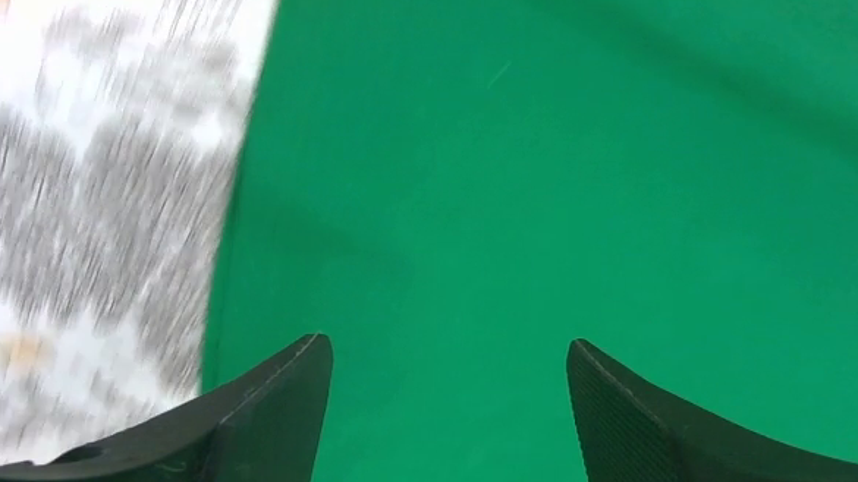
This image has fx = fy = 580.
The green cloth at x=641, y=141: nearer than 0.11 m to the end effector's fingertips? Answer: No.
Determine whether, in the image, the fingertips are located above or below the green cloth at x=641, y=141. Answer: Below.
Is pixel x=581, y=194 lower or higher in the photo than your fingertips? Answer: Higher.
